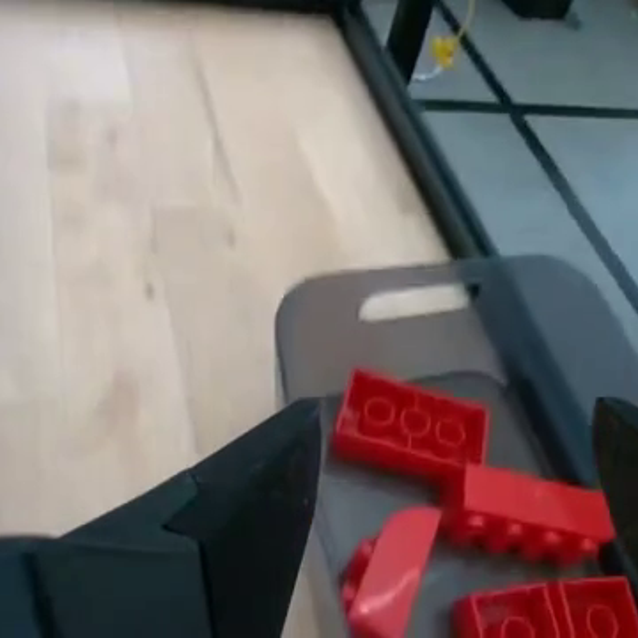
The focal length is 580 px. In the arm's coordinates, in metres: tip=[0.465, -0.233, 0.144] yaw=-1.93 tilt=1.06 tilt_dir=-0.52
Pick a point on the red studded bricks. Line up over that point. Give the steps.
Red studded bricks: at (410, 422)
Where the gripper would land: (348, 571)
Error right in the image ≈ 0.025 m
Error up in the image ≈ 0.066 m
Image right, in the arm's axes = (cos(yaw), sin(yaw)) = (cos(-1.93), sin(-1.93)) = (-0.352, -0.936)
Image up, in the arm's axes = (-sin(yaw), cos(yaw)) = (0.936, -0.352)
Move = error right · image right + error up · image up = 0.025 · (-0.352, -0.936) + 0.066 · (0.936, -0.352) = (0.053, -0.047) m
Target = tip + move = (0.465, -0.233) + (0.053, -0.047) = (0.518, -0.280) m
Distance to move = √(0.053² + (-0.047)²) = 0.071 m
Lined up already (within 0.02 m)? 0.071 ≥ 0.02, so no
